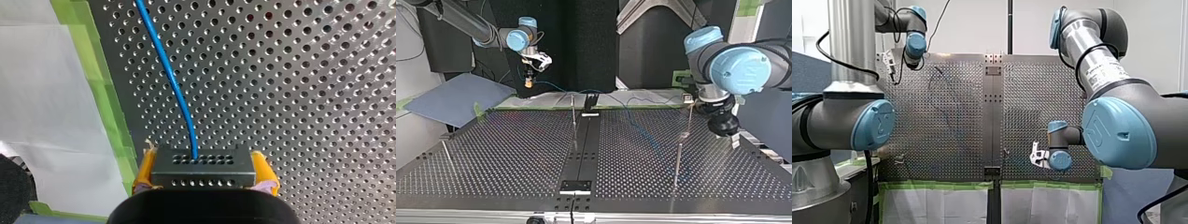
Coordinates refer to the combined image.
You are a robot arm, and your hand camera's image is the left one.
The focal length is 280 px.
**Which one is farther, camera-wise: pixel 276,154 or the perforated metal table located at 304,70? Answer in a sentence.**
Pixel 276,154 is more distant.

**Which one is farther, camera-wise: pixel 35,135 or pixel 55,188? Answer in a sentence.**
Pixel 55,188 is more distant.

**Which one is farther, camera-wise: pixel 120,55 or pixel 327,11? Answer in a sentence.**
Pixel 120,55 is more distant.

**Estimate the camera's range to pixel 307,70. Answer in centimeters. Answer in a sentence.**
The depth is 33.5cm.

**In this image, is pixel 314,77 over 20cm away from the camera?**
yes

